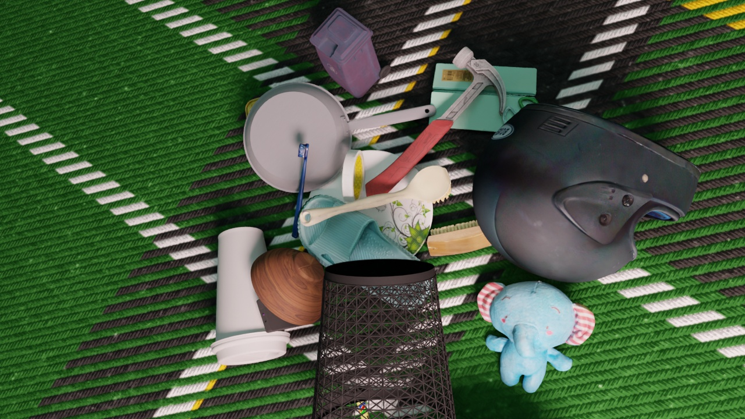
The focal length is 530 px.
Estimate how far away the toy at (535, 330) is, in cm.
84.7
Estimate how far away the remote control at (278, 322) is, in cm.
90.6
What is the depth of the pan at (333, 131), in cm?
95.8
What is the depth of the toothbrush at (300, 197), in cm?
94.6
